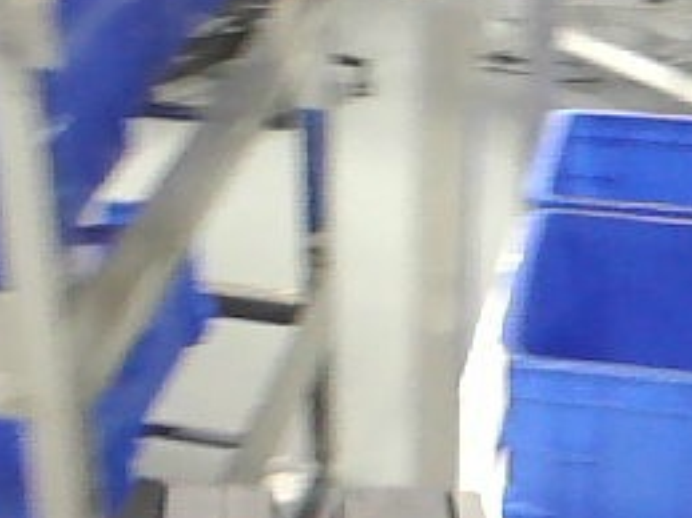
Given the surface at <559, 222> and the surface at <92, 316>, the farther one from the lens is the surface at <559, 222>.
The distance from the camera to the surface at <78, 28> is 45.1 inches.
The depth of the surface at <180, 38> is 55.4 inches.
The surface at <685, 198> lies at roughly 62.0 inches from the camera.
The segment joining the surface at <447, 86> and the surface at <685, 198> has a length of 31.0 inches.
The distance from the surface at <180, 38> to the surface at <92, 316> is 19.5 inches.
